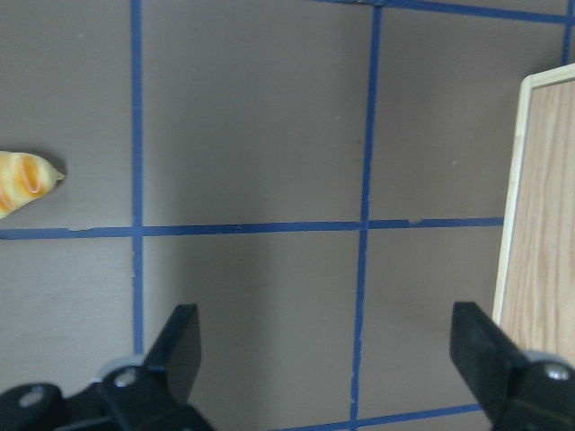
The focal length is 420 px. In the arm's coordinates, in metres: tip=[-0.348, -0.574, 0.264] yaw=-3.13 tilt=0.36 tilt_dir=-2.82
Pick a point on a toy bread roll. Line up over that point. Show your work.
Toy bread roll: pixel (29, 177)
Where the gripper would land: (220, 230)
Error right in the picture ≈ -0.158 m
Error up in the picture ≈ 0.055 m
Picture right, in the arm's axes = (cos(yaw), sin(yaw)) = (cos(-3.13), sin(-3.13)) = (-1.000, -0.012)
Picture up, in the arm's axes = (-sin(yaw), cos(yaw)) = (0.012, -1.000)
Move = error right × picture right + error up × picture up = -0.158 × (-1.000, -0.012) + 0.055 × (0.012, -1.000) = (0.159, -0.053) m
New position = tip + move = (-0.348, -0.574) + (0.159, -0.053) = (-0.189, -0.627) m
Length of the move = √(0.159² + (-0.053)²) = 0.168 m
Lined up already (within 0.02 m)? 0.168 ≥ 0.02, so no
